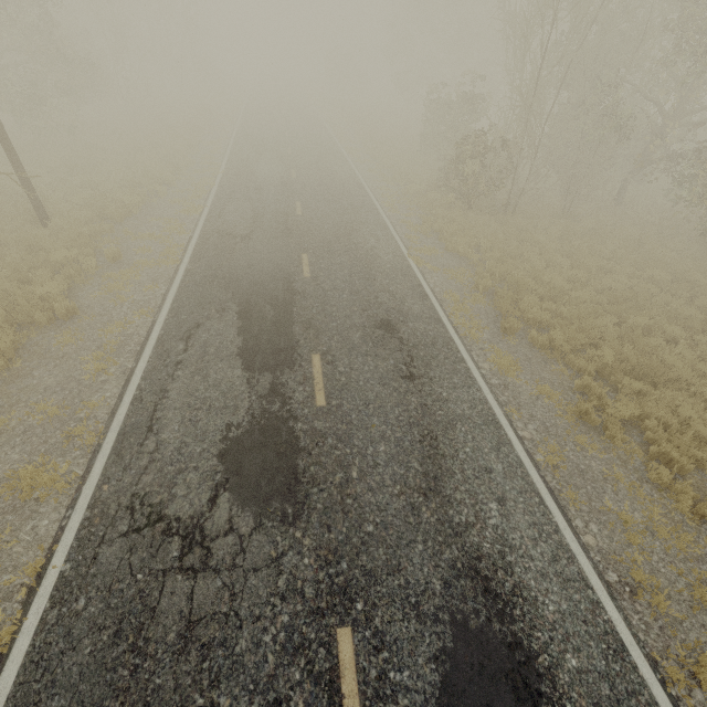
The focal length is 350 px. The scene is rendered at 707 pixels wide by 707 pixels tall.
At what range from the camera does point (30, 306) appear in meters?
8.21

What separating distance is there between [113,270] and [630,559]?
13.6m

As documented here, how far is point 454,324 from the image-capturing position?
9594 mm

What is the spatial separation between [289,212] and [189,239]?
162 inches

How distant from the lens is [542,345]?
30.3 feet

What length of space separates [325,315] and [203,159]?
16.6 meters

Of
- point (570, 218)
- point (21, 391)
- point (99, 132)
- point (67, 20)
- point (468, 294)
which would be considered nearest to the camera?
point (21, 391)

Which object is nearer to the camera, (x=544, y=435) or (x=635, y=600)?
(x=635, y=600)

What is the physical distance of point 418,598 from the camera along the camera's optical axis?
15.0ft

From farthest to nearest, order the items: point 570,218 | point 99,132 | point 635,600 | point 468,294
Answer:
point 99,132 > point 570,218 > point 468,294 > point 635,600

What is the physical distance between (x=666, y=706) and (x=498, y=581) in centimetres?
203

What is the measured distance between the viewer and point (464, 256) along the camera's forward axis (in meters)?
13.2

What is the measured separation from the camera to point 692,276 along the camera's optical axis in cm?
1295

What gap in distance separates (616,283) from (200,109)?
30672 millimetres

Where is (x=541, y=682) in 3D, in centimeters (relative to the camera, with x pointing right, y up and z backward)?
(218, -381, -409)

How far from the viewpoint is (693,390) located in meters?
8.34

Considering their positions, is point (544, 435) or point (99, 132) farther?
point (99, 132)

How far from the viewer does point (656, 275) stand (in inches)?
493

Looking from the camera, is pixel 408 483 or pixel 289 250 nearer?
pixel 408 483

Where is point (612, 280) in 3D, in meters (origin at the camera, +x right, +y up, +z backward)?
(9.26, 2.63, -12.64)

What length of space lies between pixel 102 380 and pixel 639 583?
995 centimetres

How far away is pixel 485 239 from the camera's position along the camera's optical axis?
43.3 feet

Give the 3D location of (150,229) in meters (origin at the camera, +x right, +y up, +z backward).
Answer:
(-7.27, 4.46, -12.68)
